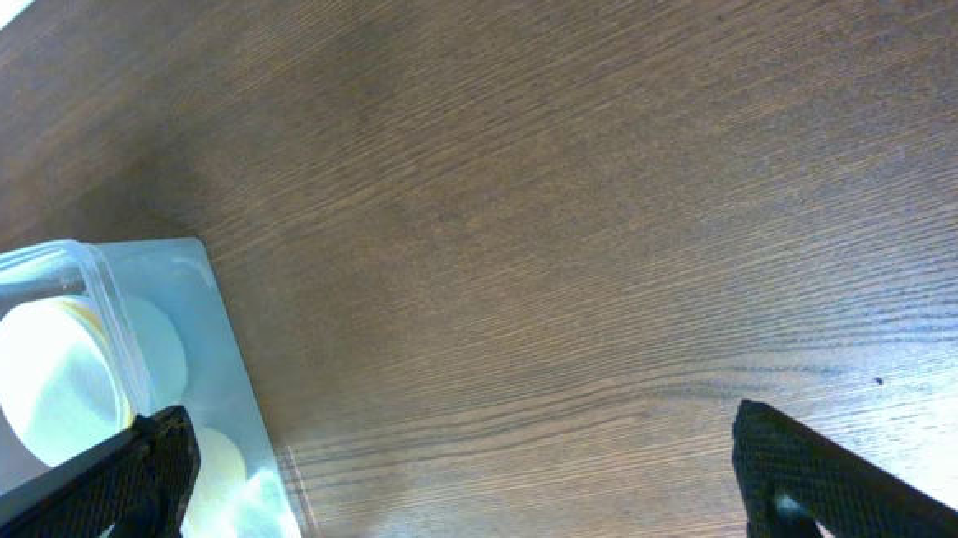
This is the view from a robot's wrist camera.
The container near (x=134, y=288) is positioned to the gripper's left.
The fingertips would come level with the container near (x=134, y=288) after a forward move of 0.207 meters.
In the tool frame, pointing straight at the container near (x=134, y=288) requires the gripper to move down.
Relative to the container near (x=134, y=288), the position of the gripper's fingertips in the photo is lower.
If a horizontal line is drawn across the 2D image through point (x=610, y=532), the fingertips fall above it.
